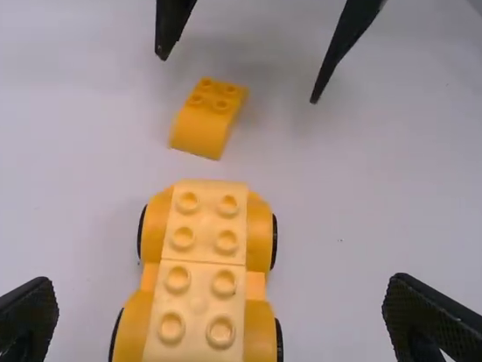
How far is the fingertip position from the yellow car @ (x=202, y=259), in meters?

0.033 m.

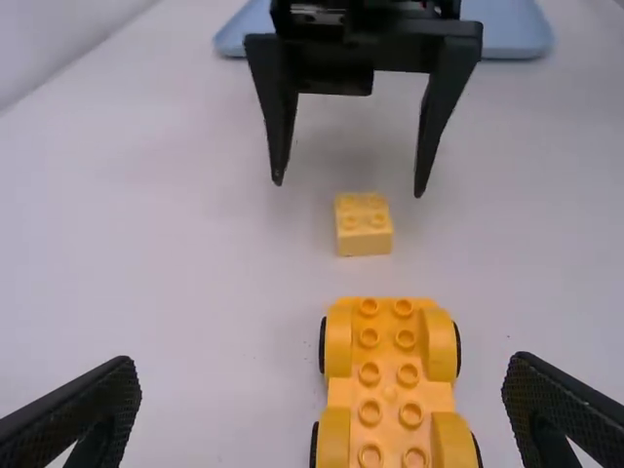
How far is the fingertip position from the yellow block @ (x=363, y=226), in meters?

0.140 m.

